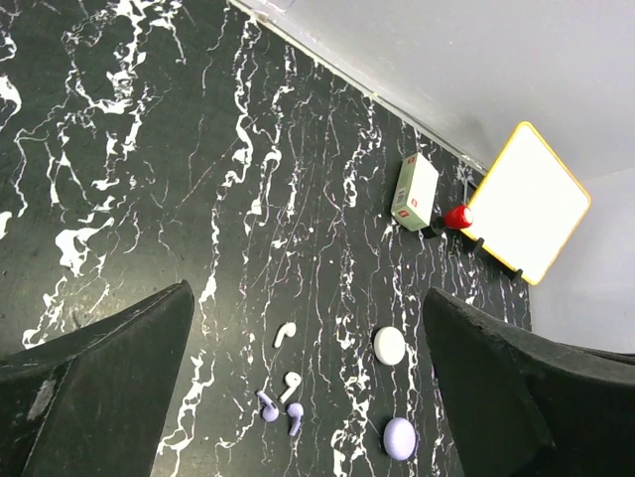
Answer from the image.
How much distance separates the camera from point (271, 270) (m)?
0.439 meters
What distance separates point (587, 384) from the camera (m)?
0.064 meters
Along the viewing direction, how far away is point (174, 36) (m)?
0.422 meters
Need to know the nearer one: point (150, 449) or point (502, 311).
point (150, 449)
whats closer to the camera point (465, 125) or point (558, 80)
point (558, 80)
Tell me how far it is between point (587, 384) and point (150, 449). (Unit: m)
0.113 meters
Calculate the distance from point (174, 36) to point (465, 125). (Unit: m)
0.521 meters
